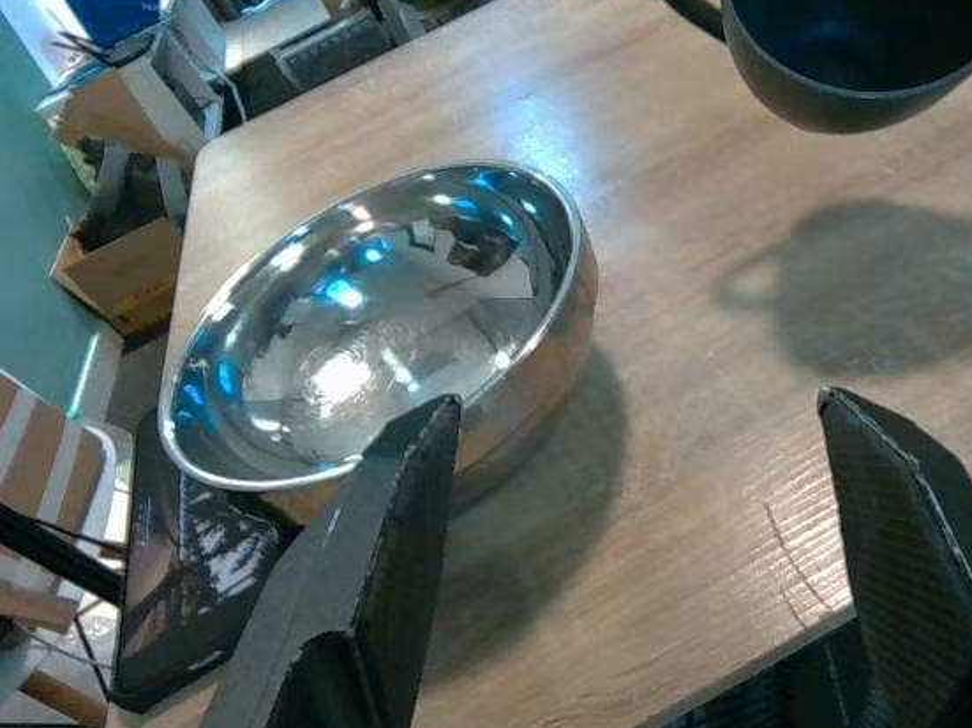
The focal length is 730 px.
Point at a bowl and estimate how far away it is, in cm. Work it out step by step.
Pixel: (381, 323)
Edge pixels: (178, 366), (592, 319)
Span in the image = sqrt((592 - 178)^2 + (366 - 319)^2) = 417 px
Physical span ≈ 16.8 cm
Depth = focal length * physical span / span in the image = 730 * 16.8 / 417 = 29.4 cm
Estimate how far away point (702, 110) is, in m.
0.45
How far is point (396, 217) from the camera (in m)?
0.34
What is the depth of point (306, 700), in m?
0.06
